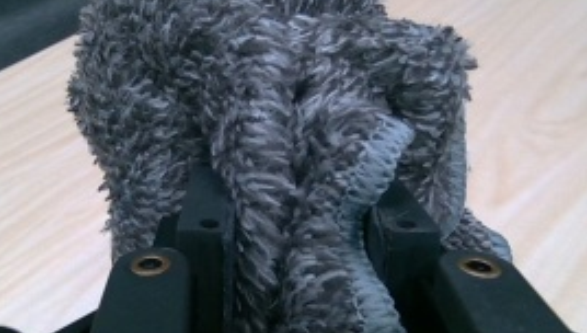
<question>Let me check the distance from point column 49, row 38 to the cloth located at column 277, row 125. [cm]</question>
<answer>160.3 cm.</answer>
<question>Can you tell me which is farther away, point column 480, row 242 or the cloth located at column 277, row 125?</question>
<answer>Point column 480, row 242.</answer>
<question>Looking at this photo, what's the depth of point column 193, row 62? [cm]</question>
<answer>9.4 cm.</answer>
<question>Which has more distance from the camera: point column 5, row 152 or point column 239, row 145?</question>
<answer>Point column 5, row 152.</answer>
